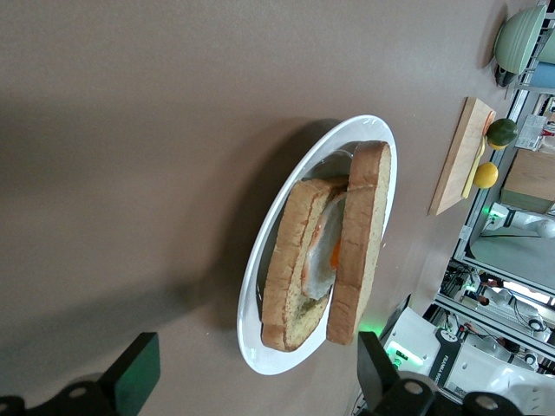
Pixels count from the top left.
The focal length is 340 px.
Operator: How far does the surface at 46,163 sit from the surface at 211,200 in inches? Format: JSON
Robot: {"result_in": 3}
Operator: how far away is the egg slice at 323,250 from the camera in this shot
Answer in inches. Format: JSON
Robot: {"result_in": 10}
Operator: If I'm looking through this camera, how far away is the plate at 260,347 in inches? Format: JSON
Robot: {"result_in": 10}
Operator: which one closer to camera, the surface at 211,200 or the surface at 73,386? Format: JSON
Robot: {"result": "surface at 73,386"}
